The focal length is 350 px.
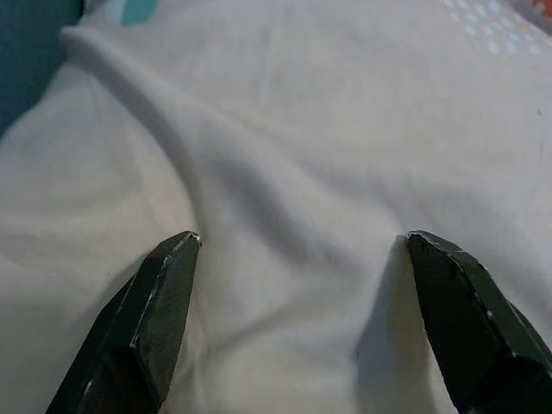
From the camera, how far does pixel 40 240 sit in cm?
10.2

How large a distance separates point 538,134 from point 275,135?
10.5 cm

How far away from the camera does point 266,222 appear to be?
10.8 cm

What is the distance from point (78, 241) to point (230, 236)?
0.147ft

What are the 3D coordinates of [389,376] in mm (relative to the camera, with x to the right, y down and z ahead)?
(30, 47, 97)

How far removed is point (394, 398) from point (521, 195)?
0.079 metres

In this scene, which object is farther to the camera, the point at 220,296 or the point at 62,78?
the point at 62,78

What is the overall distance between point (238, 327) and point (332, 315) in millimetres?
26

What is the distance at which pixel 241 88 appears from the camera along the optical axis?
0.128 meters

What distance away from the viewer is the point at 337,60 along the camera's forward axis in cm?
14.0

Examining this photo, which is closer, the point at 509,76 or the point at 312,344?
the point at 312,344

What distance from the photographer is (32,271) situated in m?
0.098

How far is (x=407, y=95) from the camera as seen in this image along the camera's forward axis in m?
0.135

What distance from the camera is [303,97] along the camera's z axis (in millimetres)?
128

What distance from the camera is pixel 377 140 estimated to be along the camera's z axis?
0.399 feet

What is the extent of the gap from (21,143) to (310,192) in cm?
10.5

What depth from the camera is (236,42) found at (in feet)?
0.463

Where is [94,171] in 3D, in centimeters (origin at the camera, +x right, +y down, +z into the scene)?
(-6.1, -1.1, 11.5)

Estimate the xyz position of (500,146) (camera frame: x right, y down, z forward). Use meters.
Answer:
(0.081, -0.022, 0.129)

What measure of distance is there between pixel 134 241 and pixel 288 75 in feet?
0.266

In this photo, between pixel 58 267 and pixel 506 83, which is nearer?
pixel 58 267
